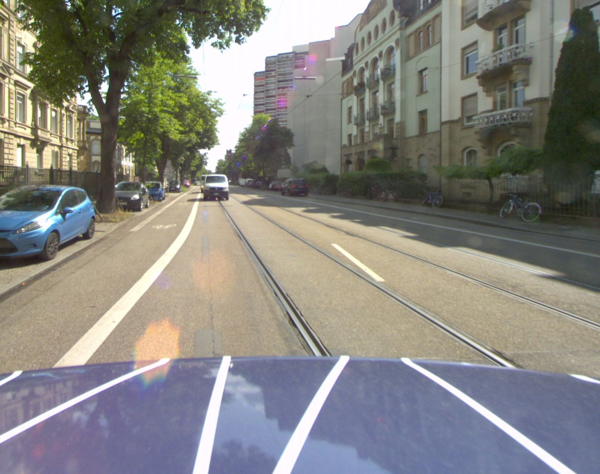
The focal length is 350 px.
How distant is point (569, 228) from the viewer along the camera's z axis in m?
13.7

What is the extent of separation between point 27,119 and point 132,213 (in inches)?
638

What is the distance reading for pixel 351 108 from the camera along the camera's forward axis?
146 feet

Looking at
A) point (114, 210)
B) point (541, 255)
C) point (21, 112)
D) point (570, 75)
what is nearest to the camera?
point (541, 255)

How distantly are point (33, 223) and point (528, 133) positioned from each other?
78.5ft

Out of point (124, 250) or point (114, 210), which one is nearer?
point (124, 250)

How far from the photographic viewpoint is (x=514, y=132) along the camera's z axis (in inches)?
842

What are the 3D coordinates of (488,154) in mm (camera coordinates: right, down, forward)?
(11298, -5294, 24038)

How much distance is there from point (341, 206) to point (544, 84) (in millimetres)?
12215

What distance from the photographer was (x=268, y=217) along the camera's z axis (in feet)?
49.3

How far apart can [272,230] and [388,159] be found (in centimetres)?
2435

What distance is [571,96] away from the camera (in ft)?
44.8

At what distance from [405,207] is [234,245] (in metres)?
14.5

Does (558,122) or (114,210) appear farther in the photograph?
(558,122)

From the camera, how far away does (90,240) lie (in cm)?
860

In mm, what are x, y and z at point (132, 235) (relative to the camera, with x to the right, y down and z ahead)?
(-5244, 9, 10175)

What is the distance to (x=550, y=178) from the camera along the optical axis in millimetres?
14563

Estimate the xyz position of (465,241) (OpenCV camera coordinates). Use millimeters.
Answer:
(4348, 6, 10857)

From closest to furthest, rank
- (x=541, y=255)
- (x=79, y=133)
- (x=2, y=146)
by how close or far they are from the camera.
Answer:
(x=541, y=255), (x=2, y=146), (x=79, y=133)

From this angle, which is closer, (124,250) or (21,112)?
(124,250)

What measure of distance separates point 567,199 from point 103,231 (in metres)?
16.0

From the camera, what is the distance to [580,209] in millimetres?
14469

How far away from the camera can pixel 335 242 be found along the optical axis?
959 cm
